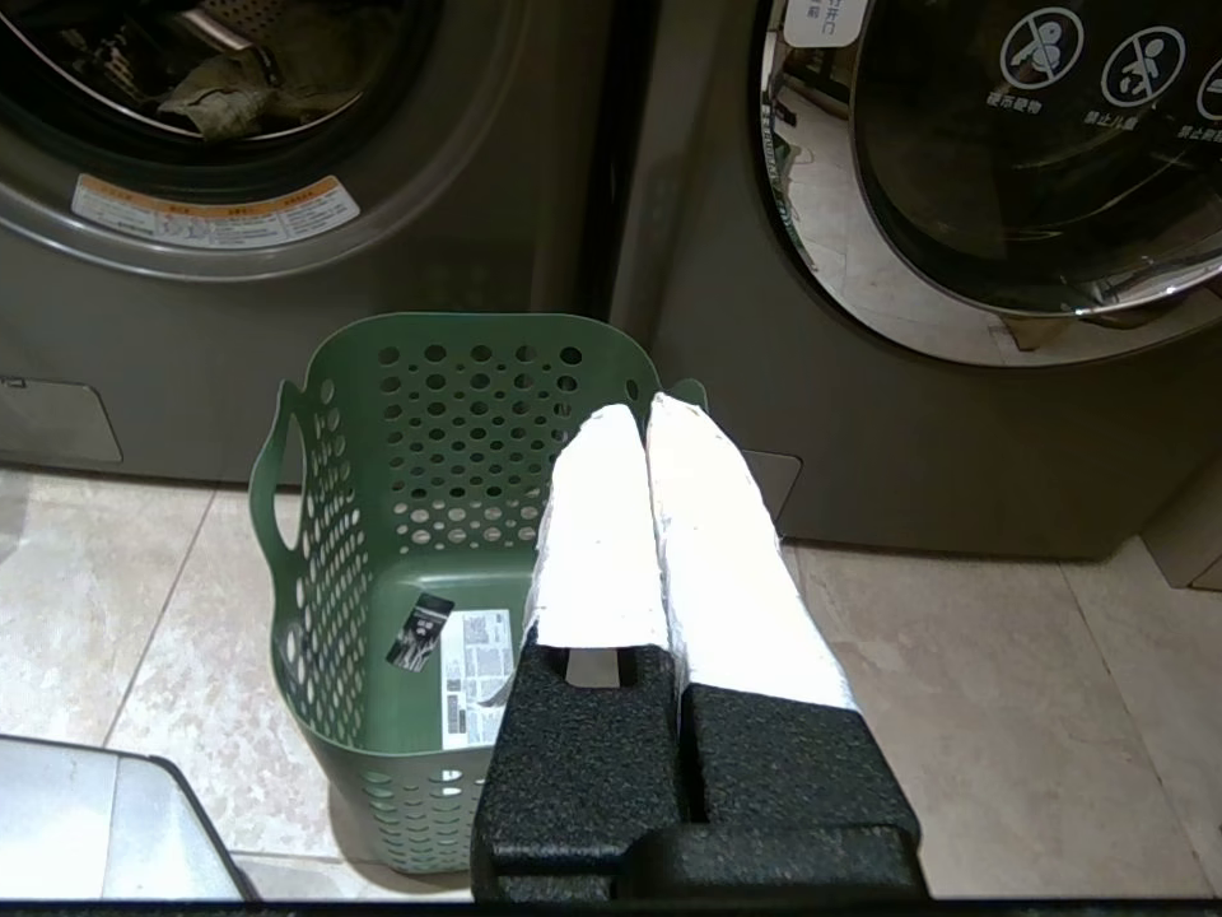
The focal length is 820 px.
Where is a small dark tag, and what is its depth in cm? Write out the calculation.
Position in the image: (421, 632)
Endpoints: (402, 668), (440, 598)
Size in the image = √((440 - 402)² + (668 - 598)²) = 80 px
Real size ≈ 8.2 cm
Distance = focal length × real size / size in the image = 820 × 8.2 / 80 = 84.0 cm
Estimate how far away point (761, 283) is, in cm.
70.9
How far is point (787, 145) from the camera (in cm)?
61.0
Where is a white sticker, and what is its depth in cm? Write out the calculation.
Position in the image: (280, 220)
Endpoints: (73, 211), (358, 213)
Size in the image = √((358 - 73)² + (213 - 211)²) = 285 px
Real size ≈ 23.5 cm
Distance = focal length × real size / size in the image = 820 × 23.5 / 285 = 67.6 cm
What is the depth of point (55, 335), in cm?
77.0
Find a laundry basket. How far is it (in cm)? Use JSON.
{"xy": [438, 409], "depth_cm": 75.4}
